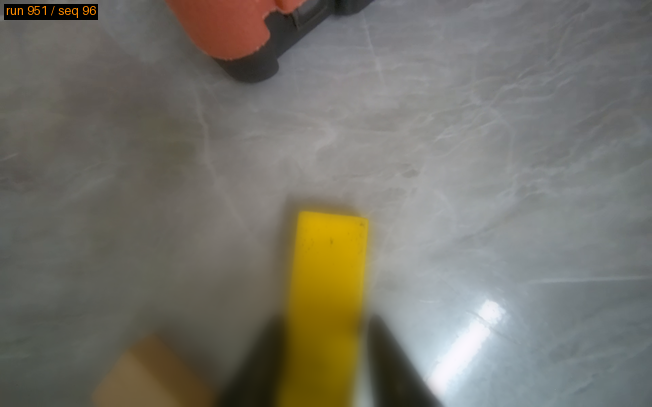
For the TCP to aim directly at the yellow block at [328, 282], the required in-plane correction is 0 centimetres right and 2 centimetres up.
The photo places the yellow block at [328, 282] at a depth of 9 centimetres.
